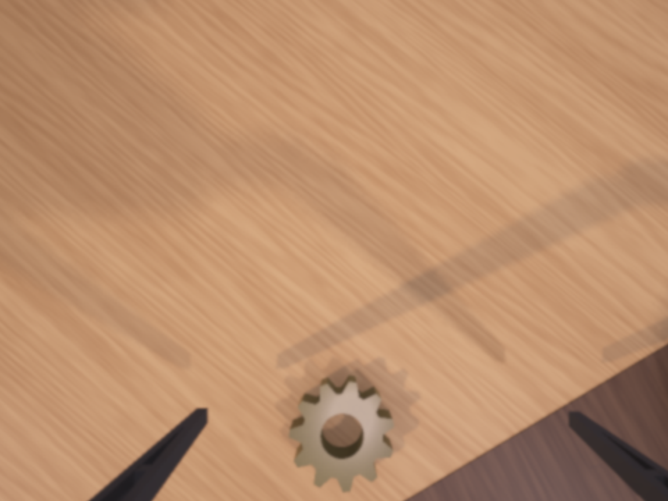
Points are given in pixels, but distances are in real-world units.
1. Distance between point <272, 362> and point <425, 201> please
Estimated: 0.075m.
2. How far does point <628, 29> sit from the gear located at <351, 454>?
About 0.179m apart.
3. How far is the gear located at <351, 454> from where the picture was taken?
Close to 0.126m.
